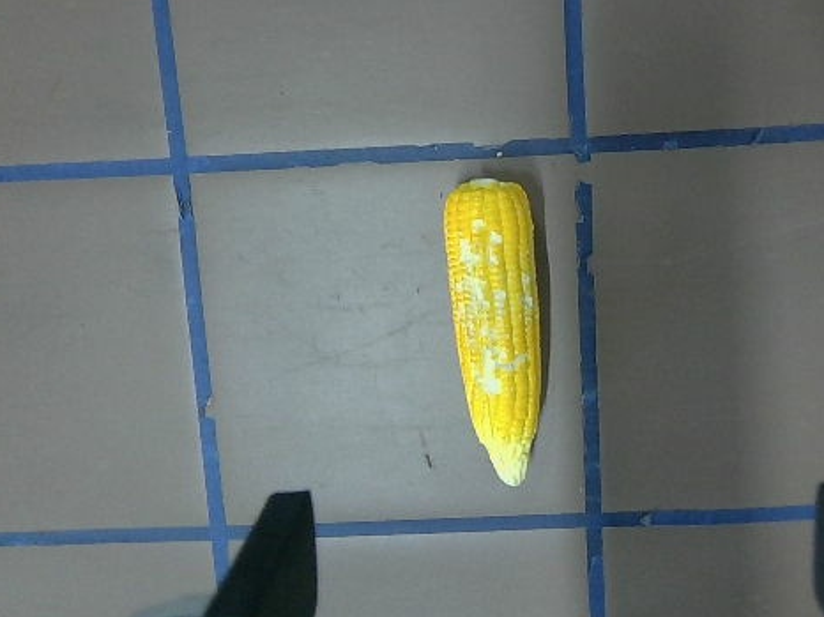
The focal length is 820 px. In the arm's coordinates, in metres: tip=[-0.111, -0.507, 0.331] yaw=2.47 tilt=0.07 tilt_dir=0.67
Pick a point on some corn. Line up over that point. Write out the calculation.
Corn: at (487, 220)
Spot straight below the gripper: (525, 225)
Gap right in the image ≈ -0.022 m
Gap up in the image ≈ 0.005 m
Image right, in the arm's axes = (cos(yaw), sin(yaw)) = (cos(2.47), sin(2.47)) = (-0.783, 0.622)
Image up, in the arm's axes = (-sin(yaw), cos(yaw)) = (-0.622, -0.783)
Move = gap right * image right + gap up * image up = -0.022 * (-0.783, 0.622) + 0.005 * (-0.622, -0.783) = (0.014, -0.018) m
Goal = tip + move = (-0.111, -0.507) + (0.014, -0.018) = (-0.097, -0.525) m
Length of the move = sqrt(0.014^2 + (-0.018)^2) = 0.023 m
Lined up before the move (within 0.02 m)? 0.023 >= 0.02, so no
